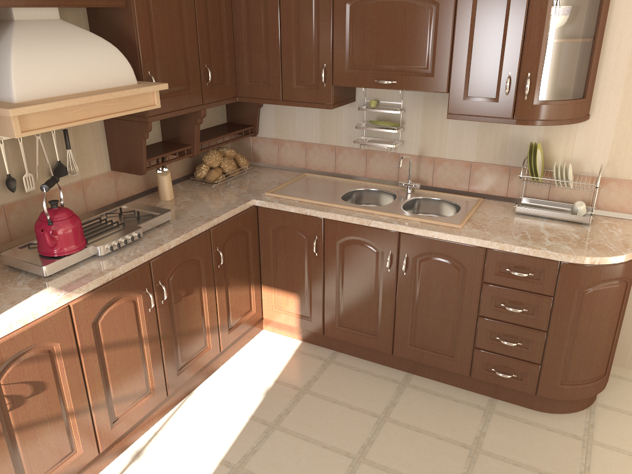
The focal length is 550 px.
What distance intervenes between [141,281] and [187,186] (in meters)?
1.00

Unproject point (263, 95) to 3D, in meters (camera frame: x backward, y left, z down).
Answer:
(-3.03, 0.29, -0.79)

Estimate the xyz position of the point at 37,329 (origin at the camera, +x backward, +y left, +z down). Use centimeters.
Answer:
(-187, 95, 31)

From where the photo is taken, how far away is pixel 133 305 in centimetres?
226

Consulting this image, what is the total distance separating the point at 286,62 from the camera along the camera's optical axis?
2.90m

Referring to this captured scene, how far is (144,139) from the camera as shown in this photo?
2.60m

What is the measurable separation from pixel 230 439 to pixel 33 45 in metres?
1.79

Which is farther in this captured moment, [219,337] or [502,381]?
[219,337]

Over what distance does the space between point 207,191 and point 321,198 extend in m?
0.66

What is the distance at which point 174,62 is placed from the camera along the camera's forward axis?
8.66ft

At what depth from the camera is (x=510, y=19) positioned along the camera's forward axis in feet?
7.64

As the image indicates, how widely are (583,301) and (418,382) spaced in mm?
915

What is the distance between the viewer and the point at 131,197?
293cm

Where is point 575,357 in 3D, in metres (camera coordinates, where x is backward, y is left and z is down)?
(-2.44, -1.16, 0.54)

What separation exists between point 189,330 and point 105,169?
92 centimetres

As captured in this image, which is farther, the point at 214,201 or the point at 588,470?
the point at 214,201

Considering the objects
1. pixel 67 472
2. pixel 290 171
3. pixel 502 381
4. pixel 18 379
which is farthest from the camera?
pixel 290 171

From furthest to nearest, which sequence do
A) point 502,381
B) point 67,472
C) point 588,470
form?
point 502,381 > point 588,470 > point 67,472

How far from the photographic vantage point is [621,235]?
96.6 inches

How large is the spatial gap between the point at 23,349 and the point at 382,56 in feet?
6.50

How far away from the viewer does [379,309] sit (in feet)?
9.23

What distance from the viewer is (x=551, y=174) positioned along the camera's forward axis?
2748 mm

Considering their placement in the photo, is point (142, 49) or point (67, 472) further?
point (142, 49)
